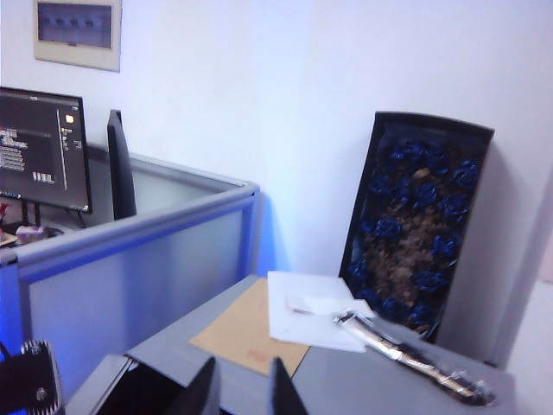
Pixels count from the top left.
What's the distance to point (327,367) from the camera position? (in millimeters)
515
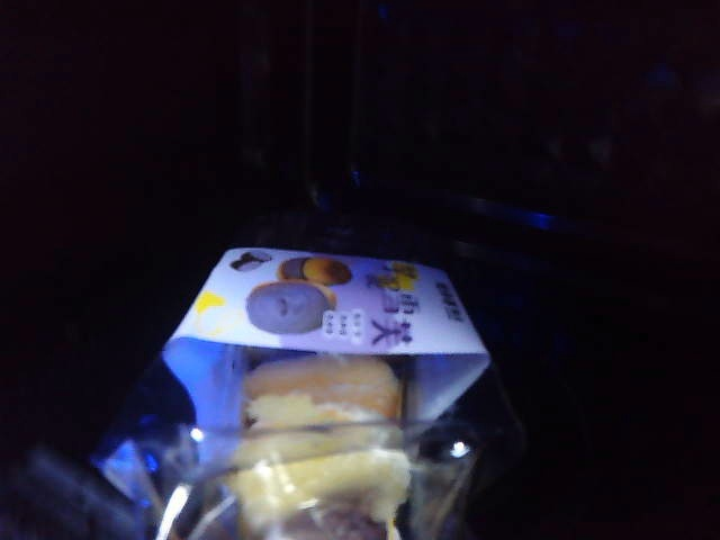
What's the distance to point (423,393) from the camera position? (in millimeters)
89
